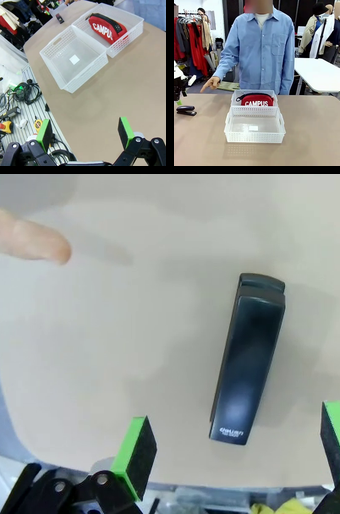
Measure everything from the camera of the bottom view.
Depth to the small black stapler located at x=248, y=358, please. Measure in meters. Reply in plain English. The depth of the small black stapler located at x=248, y=358 is 0.182 meters.
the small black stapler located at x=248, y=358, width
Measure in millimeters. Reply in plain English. The width across the small black stapler located at x=248, y=358 works out to 29 millimeters.
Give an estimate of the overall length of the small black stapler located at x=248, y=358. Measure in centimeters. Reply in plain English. The true length of the small black stapler located at x=248, y=358, not its pixel size, is 12.2 centimeters.
